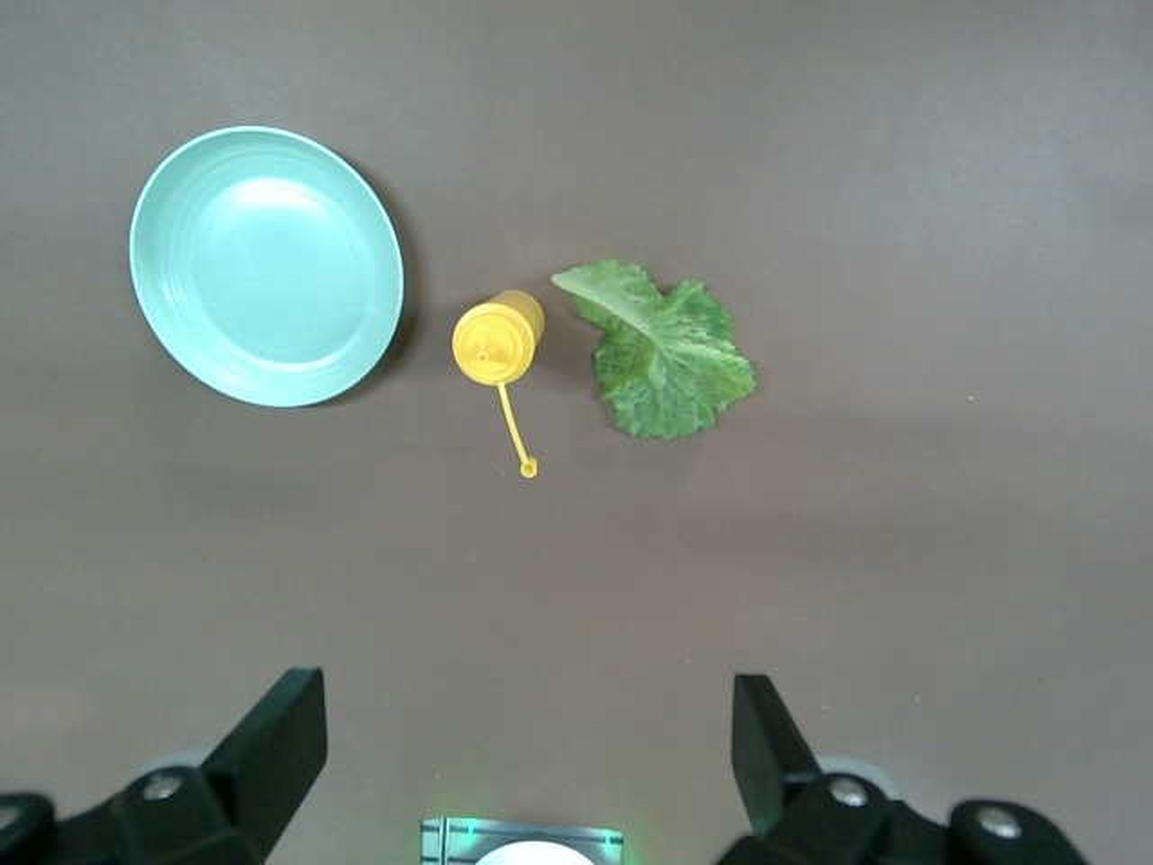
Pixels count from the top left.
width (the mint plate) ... 7.9 in.
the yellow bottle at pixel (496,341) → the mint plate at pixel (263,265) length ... 9.7 in.
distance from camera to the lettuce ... 20.6 in.
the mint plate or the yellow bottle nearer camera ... The yellow bottle.
